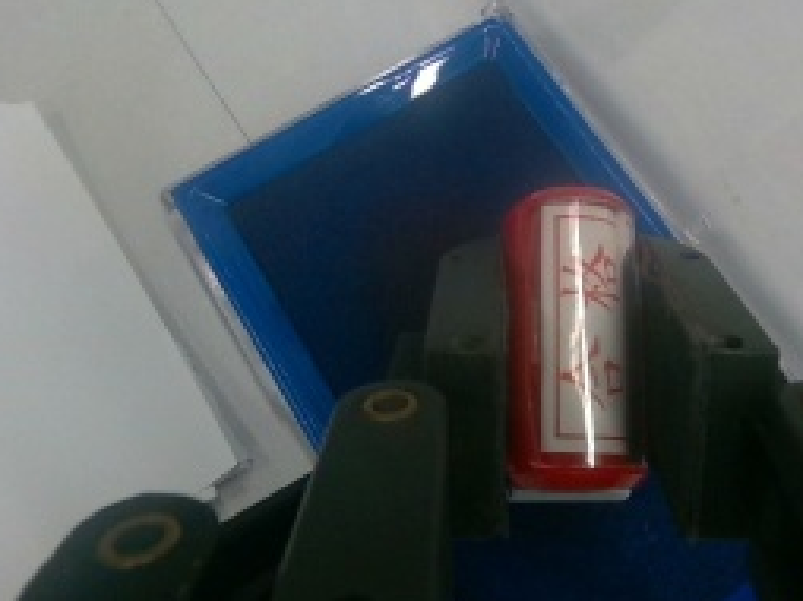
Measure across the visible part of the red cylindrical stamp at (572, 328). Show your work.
Real size ≈ 4.1 cm
Opposite edges: (568, 187), (577, 491)
Apparent size = √((577 - 568)² + (491 - 187)²) = 304 px
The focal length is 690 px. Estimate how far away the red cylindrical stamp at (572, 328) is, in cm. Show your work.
Depth = focal length × real size / apparent size = 690 × 4.1 / 304 = 9.3 cm
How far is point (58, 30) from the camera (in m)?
0.171
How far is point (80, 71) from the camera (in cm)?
16.7
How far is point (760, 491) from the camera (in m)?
0.073
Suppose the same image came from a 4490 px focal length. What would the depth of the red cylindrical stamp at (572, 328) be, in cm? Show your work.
Depth = focal length × real size / apparent size = 4490 × 4.1 / 304 = 60.6 cm
